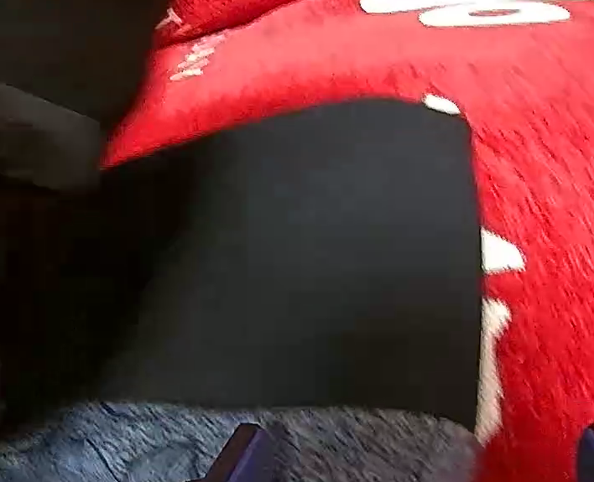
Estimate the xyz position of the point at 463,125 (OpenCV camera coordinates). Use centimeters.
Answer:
(6.6, -4.8, 20.0)

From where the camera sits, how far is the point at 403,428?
0.130 meters

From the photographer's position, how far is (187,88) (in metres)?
0.410

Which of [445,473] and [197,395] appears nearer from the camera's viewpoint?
[445,473]

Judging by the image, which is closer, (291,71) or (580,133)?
(580,133)

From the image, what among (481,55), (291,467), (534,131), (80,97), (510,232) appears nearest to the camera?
(80,97)

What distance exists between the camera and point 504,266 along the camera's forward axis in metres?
0.186

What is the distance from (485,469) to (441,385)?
0.039 meters

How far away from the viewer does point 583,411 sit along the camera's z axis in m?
0.141

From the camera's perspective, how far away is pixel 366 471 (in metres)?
0.125

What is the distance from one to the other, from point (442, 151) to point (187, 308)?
4.23 inches

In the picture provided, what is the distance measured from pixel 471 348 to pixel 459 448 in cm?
2.9

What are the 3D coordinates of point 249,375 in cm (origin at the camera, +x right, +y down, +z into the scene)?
(-1.4, 3.7, 14.3)

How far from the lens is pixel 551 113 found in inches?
9.57

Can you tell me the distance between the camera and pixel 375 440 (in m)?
0.129

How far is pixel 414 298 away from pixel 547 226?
0.084 m

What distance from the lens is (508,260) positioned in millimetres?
188

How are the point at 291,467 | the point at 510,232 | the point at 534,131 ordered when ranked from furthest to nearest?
the point at 534,131, the point at 510,232, the point at 291,467

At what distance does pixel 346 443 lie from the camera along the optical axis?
0.425 ft

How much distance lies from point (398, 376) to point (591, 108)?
199 mm

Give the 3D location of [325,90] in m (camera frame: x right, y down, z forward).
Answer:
(0.015, -0.097, 0.326)

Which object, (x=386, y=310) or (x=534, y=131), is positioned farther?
(x=534, y=131)

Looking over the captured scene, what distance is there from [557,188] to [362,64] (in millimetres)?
182
